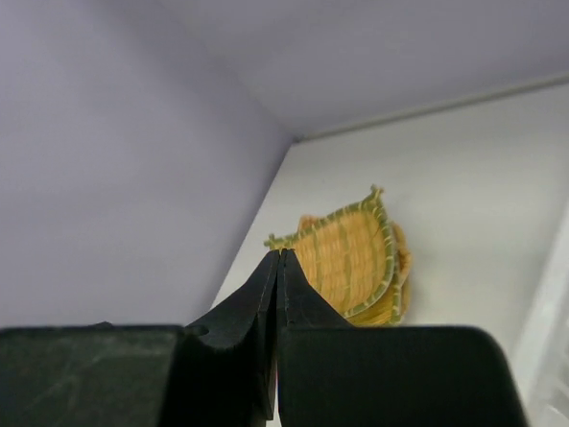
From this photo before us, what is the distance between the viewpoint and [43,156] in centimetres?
64.3

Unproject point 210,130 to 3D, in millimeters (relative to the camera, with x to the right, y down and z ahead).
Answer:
(-164, -184, 846)

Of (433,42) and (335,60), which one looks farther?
(335,60)

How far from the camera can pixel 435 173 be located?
1.963 ft

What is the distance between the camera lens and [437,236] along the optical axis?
0.531 metres

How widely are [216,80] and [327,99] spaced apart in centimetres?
25.5

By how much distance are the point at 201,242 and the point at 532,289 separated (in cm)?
62.0

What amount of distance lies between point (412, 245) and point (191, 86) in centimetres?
56.8

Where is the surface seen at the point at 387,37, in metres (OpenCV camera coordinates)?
(0.175, -0.299, 0.635)

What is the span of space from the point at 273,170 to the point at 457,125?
46.2cm

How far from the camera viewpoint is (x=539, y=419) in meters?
0.237

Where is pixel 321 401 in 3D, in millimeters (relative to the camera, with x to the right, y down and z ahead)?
(3, 15, 31)

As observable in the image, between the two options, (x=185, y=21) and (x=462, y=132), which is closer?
(x=462, y=132)

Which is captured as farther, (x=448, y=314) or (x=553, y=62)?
(x=553, y=62)

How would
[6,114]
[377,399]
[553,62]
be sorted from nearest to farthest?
[377,399], [553,62], [6,114]

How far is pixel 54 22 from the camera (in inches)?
25.70

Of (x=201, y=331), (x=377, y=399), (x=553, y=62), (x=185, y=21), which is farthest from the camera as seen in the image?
(x=185, y=21)

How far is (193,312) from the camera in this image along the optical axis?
0.817 metres

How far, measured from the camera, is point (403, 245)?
19.22 inches

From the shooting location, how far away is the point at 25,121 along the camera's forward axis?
0.627 meters

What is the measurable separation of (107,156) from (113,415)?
0.757 m

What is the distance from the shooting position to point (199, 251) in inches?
32.54

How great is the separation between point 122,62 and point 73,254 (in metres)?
0.370
